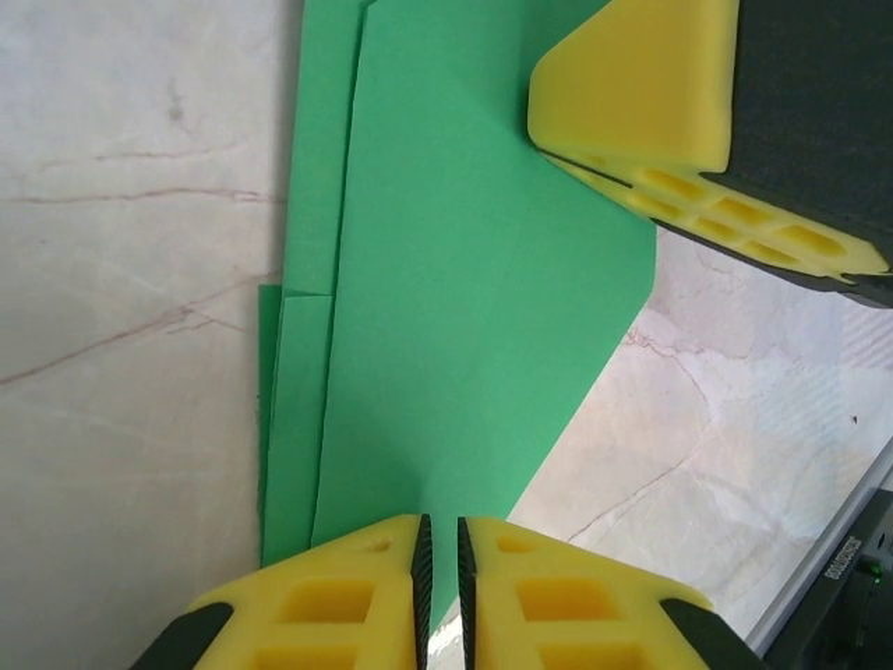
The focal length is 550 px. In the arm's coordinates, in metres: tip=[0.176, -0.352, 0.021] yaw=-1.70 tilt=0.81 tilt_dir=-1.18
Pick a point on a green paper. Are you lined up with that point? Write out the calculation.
Green paper: pixel (494, 279)
Going straight down, the gripper lands at: (420, 533)
Gap right in the image ≈ 0.016 m
Gap up in the image ≈ 0.044 m
Image right, in the arm's axes = (cos(yaw), sin(yaw)) = (cos(-1.70), sin(-1.70)) = (-0.129, -0.992)
Image up, in the arm's axes = (-sin(yaw), cos(yaw)) = (0.992, -0.129)
Move = gap right · image right + gap up · image up = 0.016 · (-0.129, -0.992) + 0.044 · (0.992, -0.129) = (0.042, -0.022) m
Goal = tip + move = (0.176, -0.352) + (0.042, -0.022) = (0.218, -0.374) m
Length of the move = √(0.042² + (-0.022)²) = 0.047 m
Lined up (within 0.02 m)? 0.047 ≥ 0.02, so no
